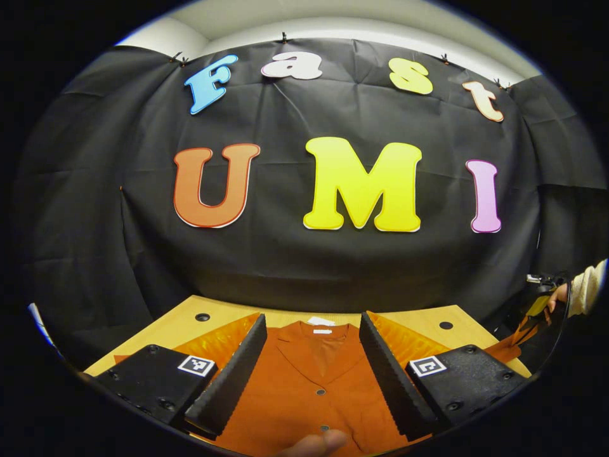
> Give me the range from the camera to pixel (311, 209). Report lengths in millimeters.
I'd say 540 mm.
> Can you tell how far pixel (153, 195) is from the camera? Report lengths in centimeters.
Depth: 54 cm.
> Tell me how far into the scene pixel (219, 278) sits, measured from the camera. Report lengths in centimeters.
Its depth is about 62 cm.
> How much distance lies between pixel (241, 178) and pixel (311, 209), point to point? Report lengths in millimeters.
Just about 226 mm.
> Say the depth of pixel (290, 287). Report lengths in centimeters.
It's roughly 59 cm from the lens.
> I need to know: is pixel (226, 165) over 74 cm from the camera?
no
